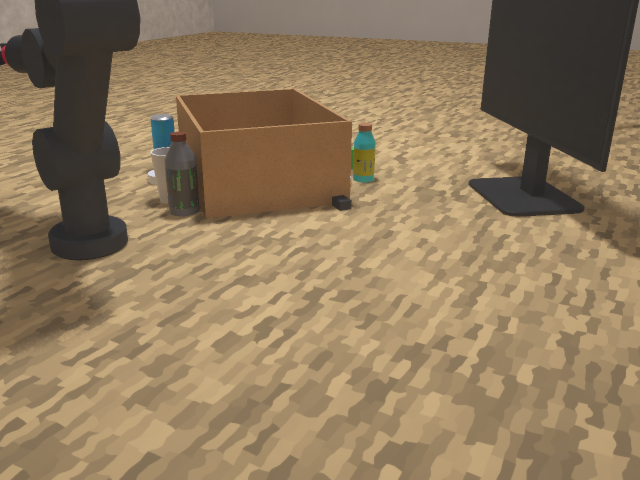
Input: Measure the bottle at pixel (181, 177) to pixel (366, 95), straight line.
[A] 15 feet
[B] 3 feet
[C] 8 feet
[D] 5 feet
Output: [D]
Input: Camera-to-block at pixel (341, 202) range?
[A] 4 feet
[B] 6 feet
Output: [A]
Input: Is the distance from the camera to the bottle at pixel (181, 177) smaller than the distance from the camera to pixel (476, 78)?
[A] No
[B] Yes
Output: [B]
Input: Compute the depth of the monitor at pixel (554, 91) in camera coordinates.
[A] 8 feet
[B] 16 feet
[C] 4 feet
[D] 2 feet
Output: [C]
Input: What distance separates pixel (320, 345) from the camera?
[A] 1 foot
[B] 3 feet
Output: [B]
Input: what depth is pixel (321, 173) at
[A] 18 feet
[B] 4 feet
[C] 2 feet
[D] 9 feet
Output: [B]
Input: Measure the monitor at pixel (554, 91) to pixel (476, 78), straight line.
[A] 9 feet
[B] 6 feet
Output: [B]
